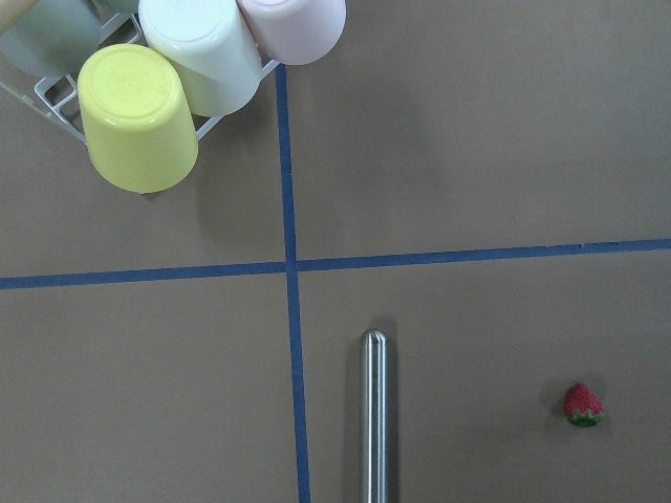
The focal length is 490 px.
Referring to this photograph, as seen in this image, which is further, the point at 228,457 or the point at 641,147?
the point at 641,147

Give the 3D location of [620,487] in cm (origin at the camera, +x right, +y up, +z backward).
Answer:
(25.2, -20.7, -42.9)

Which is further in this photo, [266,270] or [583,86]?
[583,86]

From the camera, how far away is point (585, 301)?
0.442 meters

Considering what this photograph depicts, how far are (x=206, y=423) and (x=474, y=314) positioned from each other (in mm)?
253

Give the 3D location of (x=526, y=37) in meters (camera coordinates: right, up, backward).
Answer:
(0.181, 0.206, -0.461)

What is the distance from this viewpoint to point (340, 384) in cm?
42.6

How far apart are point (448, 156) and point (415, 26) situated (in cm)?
12.7

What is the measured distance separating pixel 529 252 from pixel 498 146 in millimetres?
102

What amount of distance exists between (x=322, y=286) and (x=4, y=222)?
28.3 cm

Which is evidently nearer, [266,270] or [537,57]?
[266,270]

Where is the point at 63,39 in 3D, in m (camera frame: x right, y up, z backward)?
(-0.191, 0.151, -0.339)

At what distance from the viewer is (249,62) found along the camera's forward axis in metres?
0.334

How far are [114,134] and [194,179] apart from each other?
149 mm

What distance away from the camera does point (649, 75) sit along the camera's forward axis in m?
0.463

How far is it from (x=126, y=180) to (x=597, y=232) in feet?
1.315

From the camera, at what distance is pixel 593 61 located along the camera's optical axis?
0.462m

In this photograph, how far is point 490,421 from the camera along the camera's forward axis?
42.9cm

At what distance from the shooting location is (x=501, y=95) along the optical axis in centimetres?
45.5

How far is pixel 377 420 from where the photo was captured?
0.412 metres

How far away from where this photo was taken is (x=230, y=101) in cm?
34.6
